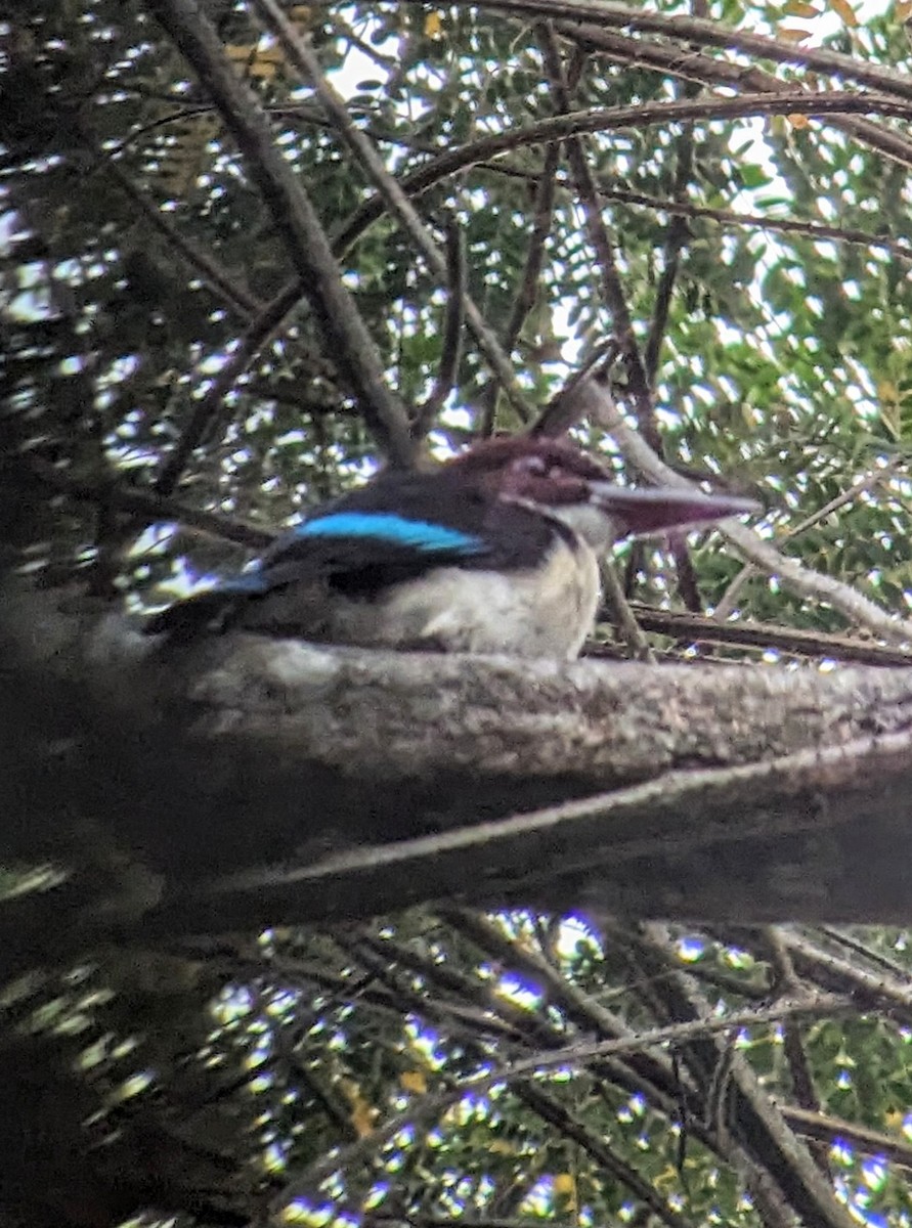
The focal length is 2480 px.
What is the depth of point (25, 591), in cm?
53.2
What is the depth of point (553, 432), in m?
0.883
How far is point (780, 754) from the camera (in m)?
0.695
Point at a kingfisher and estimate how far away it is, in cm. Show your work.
Location: (451, 554)
Endpoints: (146, 627), (756, 505)
Size in the image = sqrt((756 - 146)^2 + (627 - 505)^2) = 622 px
True size ≈ 19.5 cm
Distance from the camera = focal length * true size / size in the image = 2480 * 19.5 / 622 = 77.7 cm
